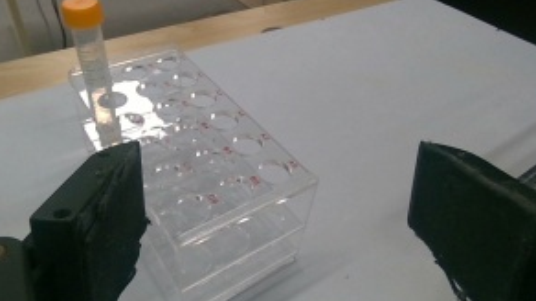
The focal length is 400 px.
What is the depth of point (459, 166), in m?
0.084
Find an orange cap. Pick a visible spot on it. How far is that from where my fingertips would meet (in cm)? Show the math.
Where the fingertips would meet: pixel (270, 187), depth ≈ 11.4 cm
Orange cap: pixel (81, 8), depth ≈ 21.2 cm
Forward = object depth - fingertip depth = 21.2 - 11.4 = 9.8 cm
Right of the fingertips ≈ -9.2 cm
Down from the fingertips ≈ -8.9 cm
Total distance = √(forward² + right² + down²) = √(9.8² + (-9.2)² + (-8.9)²) = 16.1 cm
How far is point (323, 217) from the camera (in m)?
0.273
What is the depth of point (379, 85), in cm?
39.9
